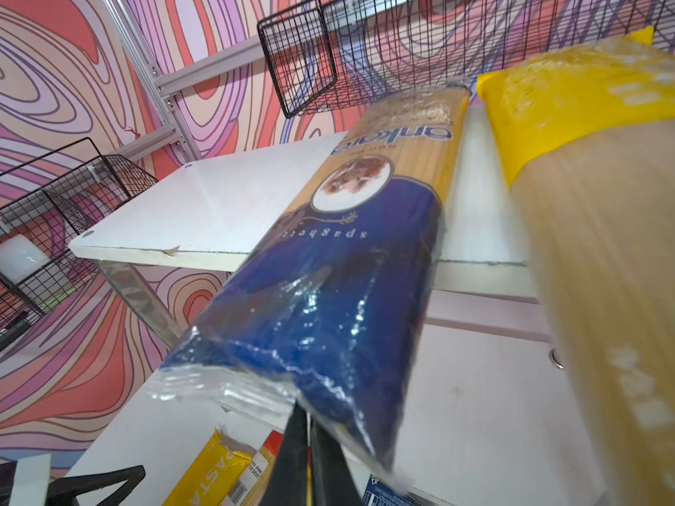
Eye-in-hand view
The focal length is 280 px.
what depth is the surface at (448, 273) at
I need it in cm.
That's 12.4 centimetres.

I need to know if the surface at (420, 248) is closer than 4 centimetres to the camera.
No

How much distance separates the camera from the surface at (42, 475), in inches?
About 7.4 inches from the camera.

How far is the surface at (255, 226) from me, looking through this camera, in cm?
It's about 19.1 centimetres away.

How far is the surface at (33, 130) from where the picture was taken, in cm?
It's roughly 42.7 centimetres from the lens.

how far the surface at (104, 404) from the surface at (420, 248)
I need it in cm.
~75.9 centimetres

